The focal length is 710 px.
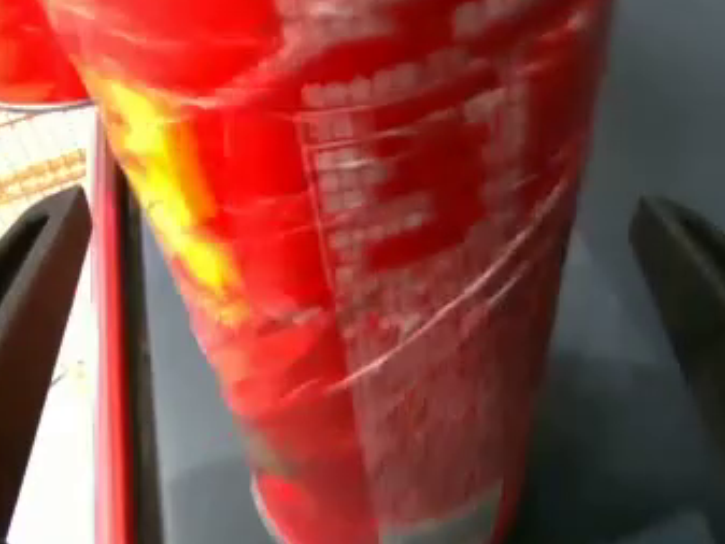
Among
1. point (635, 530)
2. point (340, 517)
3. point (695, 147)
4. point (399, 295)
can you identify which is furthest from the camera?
point (695, 147)

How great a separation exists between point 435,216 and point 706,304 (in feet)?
0.143

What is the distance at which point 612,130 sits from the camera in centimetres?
29.3

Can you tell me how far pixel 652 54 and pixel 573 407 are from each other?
0.194 meters

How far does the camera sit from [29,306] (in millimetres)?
94

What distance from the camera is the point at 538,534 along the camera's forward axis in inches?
7.36

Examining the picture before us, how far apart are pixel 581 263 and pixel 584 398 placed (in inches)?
2.10

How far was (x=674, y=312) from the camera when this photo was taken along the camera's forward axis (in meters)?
0.113

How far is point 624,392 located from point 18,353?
0.570 ft

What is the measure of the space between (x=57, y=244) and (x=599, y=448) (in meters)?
0.157

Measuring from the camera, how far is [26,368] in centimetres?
9.3

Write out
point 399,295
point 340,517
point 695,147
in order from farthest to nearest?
point 695,147, point 340,517, point 399,295

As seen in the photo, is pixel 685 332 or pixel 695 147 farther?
pixel 695 147

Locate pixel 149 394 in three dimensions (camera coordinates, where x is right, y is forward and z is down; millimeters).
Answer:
(-65, 211, 37)

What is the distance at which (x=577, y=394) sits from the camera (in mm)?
213

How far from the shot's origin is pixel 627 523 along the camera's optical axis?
0.188m

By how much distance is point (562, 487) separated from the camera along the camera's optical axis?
195mm

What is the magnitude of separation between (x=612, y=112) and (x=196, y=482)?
0.728 ft

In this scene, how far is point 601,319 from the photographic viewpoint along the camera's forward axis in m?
0.230

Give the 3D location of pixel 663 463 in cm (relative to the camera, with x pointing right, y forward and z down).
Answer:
(8.0, 19.8, 5.1)

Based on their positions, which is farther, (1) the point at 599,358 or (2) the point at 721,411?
(1) the point at 599,358

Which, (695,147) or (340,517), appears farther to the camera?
(695,147)

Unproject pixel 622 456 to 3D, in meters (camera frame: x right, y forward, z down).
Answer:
(0.070, 0.200, 0.050)
